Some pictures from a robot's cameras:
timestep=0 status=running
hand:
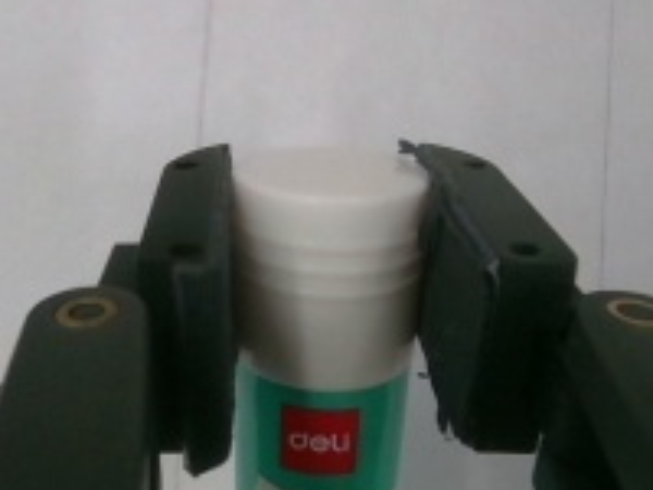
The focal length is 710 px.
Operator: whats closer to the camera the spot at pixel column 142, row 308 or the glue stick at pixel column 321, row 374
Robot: spot at pixel column 142, row 308
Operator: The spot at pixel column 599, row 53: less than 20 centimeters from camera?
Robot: Yes.
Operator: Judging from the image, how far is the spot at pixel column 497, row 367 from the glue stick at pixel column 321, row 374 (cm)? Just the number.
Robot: 2.5
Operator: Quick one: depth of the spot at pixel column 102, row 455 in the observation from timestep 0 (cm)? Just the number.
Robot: 5.6
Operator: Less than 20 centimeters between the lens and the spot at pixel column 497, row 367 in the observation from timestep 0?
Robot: Yes.
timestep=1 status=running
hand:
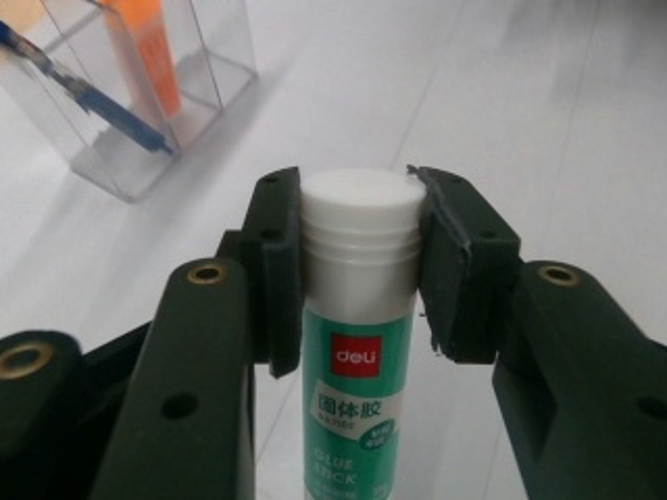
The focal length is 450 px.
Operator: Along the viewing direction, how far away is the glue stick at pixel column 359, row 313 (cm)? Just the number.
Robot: 9.9
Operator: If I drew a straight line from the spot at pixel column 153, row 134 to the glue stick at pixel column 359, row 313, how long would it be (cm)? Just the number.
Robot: 19.1
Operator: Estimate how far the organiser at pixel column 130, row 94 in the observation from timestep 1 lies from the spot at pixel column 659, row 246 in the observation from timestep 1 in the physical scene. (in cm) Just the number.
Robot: 28.0
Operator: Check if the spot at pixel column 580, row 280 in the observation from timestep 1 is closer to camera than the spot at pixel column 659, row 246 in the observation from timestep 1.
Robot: Yes.
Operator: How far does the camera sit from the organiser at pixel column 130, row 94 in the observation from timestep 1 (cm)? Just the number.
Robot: 21.6
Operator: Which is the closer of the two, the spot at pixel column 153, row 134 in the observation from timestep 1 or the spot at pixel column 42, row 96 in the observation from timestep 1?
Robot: spot at pixel column 42, row 96 in the observation from timestep 1
